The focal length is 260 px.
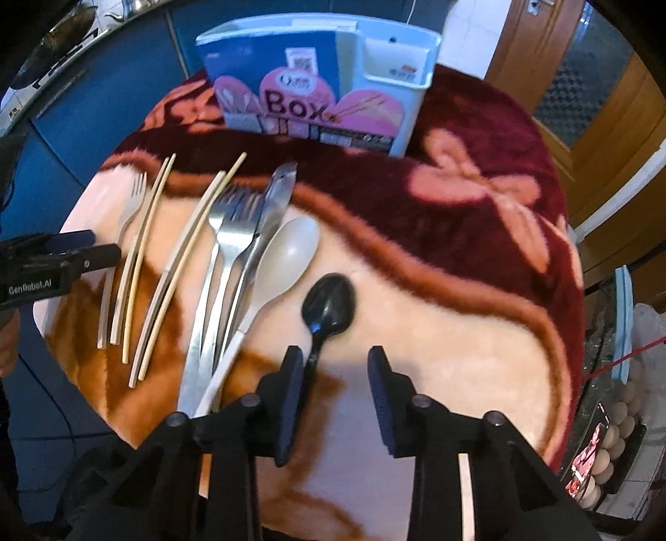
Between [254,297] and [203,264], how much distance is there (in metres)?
0.05

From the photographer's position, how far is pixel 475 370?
0.14 meters

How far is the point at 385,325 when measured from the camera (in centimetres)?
14.5

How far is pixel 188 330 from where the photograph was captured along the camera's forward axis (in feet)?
0.47

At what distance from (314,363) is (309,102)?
0.603ft

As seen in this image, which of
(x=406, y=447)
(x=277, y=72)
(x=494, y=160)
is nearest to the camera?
(x=406, y=447)

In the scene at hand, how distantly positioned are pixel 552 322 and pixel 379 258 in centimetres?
15.0

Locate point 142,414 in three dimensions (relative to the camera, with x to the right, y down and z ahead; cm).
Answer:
(-13.1, 8.6, 12.3)

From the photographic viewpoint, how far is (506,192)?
0.20 meters

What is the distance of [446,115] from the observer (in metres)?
0.22

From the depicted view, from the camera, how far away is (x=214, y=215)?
0.523ft

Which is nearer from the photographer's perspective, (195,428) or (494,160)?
(195,428)

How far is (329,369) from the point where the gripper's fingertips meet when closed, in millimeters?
12

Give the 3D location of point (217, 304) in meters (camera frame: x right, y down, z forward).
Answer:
(-0.072, 0.009, 0.147)

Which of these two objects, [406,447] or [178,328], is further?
[178,328]

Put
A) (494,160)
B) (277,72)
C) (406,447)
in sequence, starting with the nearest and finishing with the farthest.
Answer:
1. (406,447)
2. (277,72)
3. (494,160)

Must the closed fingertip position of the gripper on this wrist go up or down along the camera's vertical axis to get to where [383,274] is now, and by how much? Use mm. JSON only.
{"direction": "up", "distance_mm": 46}

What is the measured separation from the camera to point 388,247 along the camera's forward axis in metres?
0.16

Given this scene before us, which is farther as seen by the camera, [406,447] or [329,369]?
[329,369]

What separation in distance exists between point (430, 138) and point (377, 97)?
0.337 ft

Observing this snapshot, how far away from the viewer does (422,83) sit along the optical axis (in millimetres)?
135

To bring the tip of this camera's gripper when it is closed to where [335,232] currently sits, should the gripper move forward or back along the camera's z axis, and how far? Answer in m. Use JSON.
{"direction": "forward", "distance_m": 0.036}

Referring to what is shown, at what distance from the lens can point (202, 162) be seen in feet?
0.62

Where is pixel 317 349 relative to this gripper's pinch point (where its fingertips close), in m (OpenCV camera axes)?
(-0.010, -0.003, 0.008)

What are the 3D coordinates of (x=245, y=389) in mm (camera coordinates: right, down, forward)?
(-50, 58, 132)

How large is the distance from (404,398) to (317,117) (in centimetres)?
19.9

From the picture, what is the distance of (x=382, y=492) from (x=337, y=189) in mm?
204
